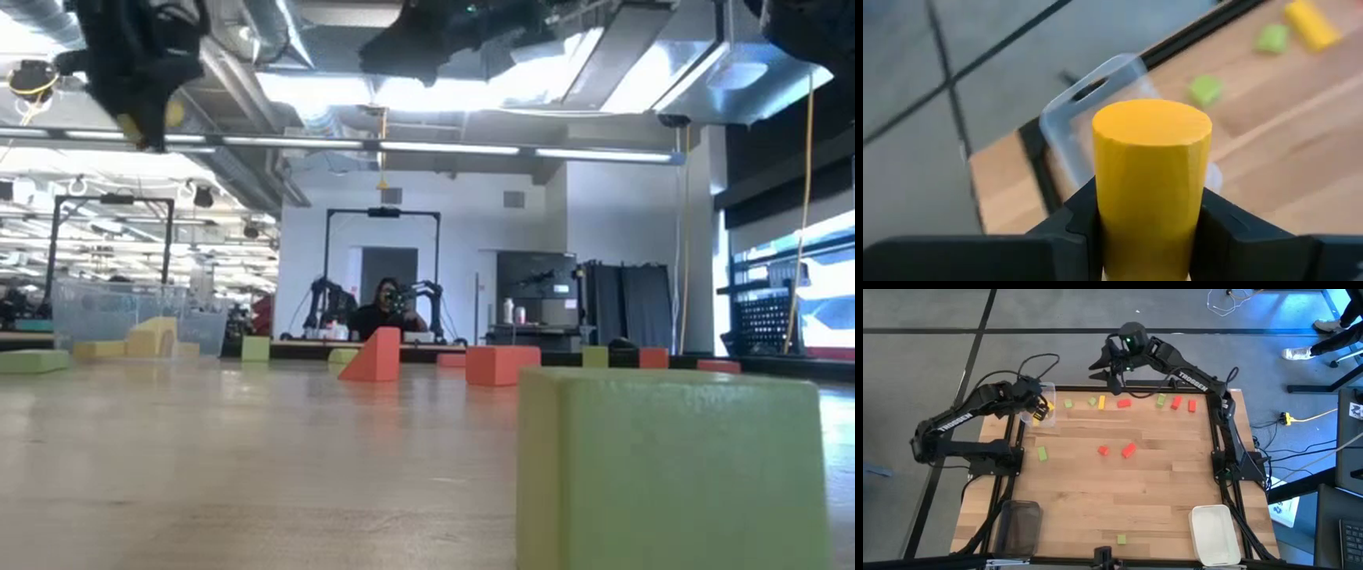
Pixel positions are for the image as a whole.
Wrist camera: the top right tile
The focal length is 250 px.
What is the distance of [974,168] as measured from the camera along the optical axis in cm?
41.7

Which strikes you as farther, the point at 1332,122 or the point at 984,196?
the point at 984,196

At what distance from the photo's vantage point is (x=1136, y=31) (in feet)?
4.456

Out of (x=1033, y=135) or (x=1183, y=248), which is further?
(x=1033, y=135)

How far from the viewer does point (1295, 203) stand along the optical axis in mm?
281

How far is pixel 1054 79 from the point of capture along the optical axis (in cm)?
144.6

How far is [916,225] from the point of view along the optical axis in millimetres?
1502

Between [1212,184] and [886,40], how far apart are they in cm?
284.1

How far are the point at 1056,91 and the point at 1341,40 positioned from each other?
1.273 m

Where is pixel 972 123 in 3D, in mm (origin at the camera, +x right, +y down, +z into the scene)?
(-884, -122, 1562)

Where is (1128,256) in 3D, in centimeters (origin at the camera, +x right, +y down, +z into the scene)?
(0.4, 3.2, 7.1)

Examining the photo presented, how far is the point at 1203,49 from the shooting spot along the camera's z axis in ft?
1.176

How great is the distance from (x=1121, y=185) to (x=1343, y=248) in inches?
1.60

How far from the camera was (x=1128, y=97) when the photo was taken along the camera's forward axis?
0.373 meters

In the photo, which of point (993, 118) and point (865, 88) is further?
point (865, 88)

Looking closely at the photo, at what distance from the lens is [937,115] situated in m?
1.686

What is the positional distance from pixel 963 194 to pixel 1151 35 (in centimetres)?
137.9

